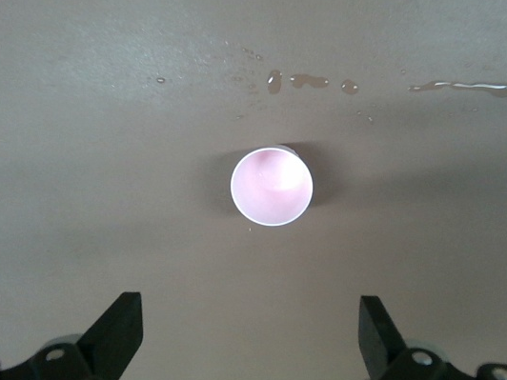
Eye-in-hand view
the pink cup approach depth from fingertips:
272 mm
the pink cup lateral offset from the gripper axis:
8 mm to the right
